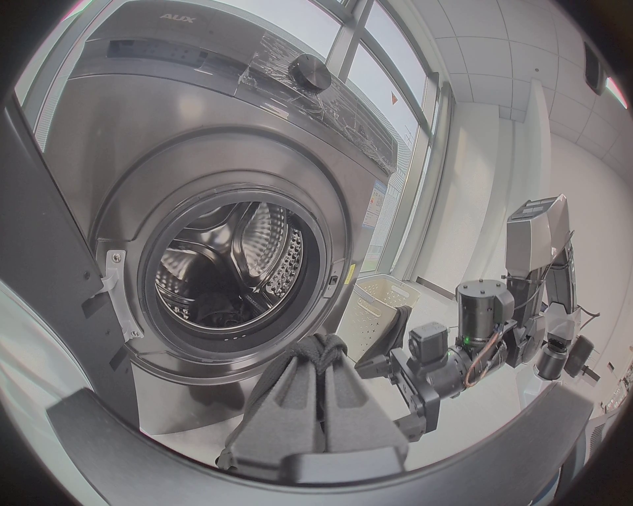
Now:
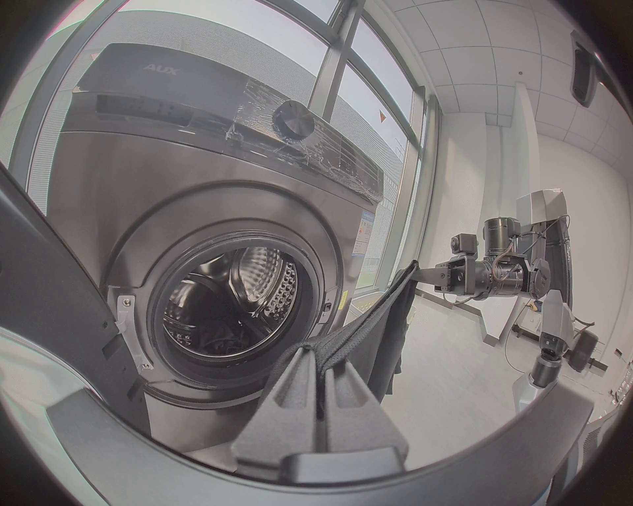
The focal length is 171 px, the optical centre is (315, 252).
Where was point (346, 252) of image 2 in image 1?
[356, 221]
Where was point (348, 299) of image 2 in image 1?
[354, 278]
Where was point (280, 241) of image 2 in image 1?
[288, 199]
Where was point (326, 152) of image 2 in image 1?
[341, 111]
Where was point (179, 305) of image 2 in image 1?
[178, 278]
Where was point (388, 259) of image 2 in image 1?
[392, 245]
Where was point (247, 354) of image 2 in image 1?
[246, 328]
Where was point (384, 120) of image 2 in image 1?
[396, 102]
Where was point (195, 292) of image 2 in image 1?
[195, 264]
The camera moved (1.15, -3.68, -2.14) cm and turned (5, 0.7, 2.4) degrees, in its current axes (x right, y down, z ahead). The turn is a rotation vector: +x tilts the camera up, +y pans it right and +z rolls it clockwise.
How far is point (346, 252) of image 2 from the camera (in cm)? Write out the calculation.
Match in image 1: (356, 221)
Lens distortion: small
With the camera's turn undone = (356, 221) rotated by (-5, -0.7, -2.4) degrees = (352, 235)
Disparity in y = 235 − 252 = -17 px
Pixels from centre = 235 − 252 = -17 px
Depth = (focal length × move down − pixels from centre × move ahead) / disparity = (171 × (-3.68) − (-17) × (-2.14)) / (-17) = (-629.28 − 36.38) / (-17) = -665.66 / (-17) = 39.2 cm
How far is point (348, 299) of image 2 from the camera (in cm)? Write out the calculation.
Match in image 1: (354, 278)
Lens distortion: small
With the camera's turn undone = (354, 278) rotated by (-5, -0.7, -2.4) degrees = (354, 292)
Disparity in y = 292 − 299 = -7 px, too small to triangulate
Depth by eye ≈ 45.3 cm
